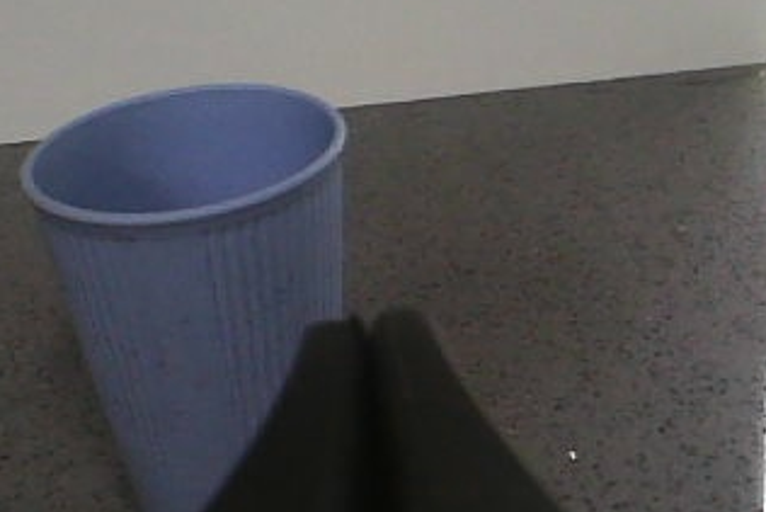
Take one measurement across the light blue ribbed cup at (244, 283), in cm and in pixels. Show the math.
Actual span: about 6.7 cm
Endpoints: (82, 343), (340, 249)
Span in pixels = sqrt((340 - 82)^2 + (343 - 249)^2) = 275 px
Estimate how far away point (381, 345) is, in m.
0.105
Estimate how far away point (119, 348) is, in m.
0.286
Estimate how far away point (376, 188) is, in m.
0.505
